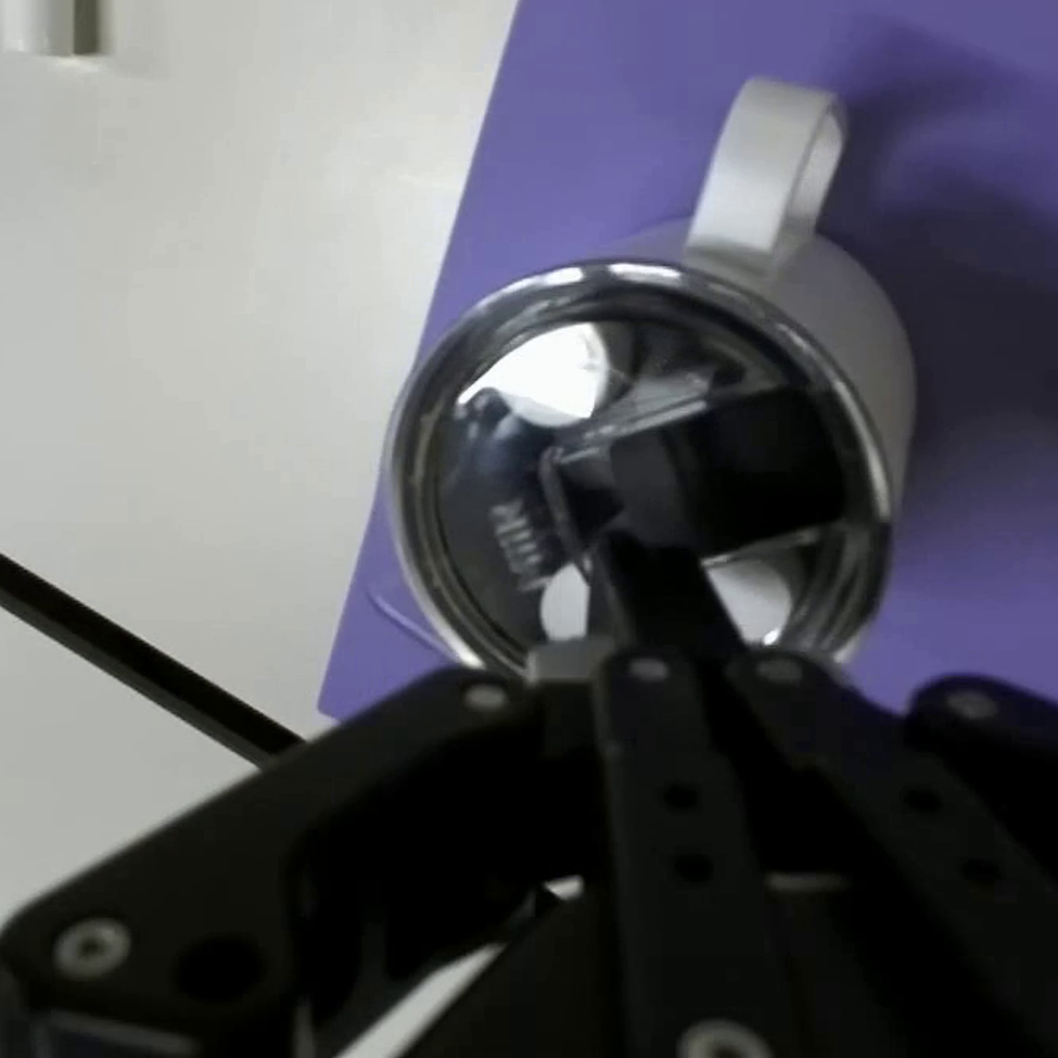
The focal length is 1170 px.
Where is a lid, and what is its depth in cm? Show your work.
Location: (620, 402)
Endpoints: (389, 476), (876, 447)
Apparent span = sqrt((876 - 389)**2 + (476 - 447)**2) = 488 px
Actual span ~ 8.3 cm
Depth = focal length * actual span / apparent span = 1170 * 8.3 / 488 = 19.9 cm
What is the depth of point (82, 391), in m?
0.37
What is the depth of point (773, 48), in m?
0.26
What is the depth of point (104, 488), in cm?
37.7
